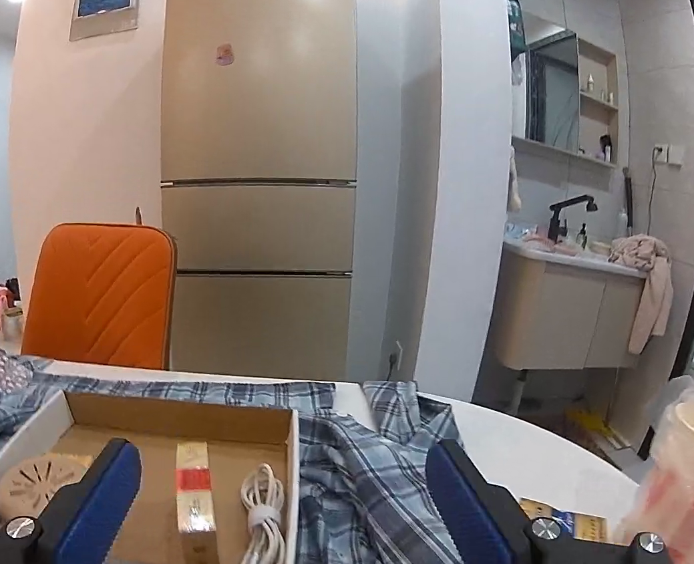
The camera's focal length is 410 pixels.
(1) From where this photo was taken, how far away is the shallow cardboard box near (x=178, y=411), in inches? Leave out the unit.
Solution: 13.6
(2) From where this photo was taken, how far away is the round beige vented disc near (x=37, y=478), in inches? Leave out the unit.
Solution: 8.3
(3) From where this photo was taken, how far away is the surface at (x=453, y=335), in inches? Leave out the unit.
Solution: 51.1
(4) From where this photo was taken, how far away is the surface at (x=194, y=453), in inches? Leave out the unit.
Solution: 10.1
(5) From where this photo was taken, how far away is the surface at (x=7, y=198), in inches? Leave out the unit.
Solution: 97.2
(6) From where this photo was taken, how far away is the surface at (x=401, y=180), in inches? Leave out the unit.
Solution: 61.3
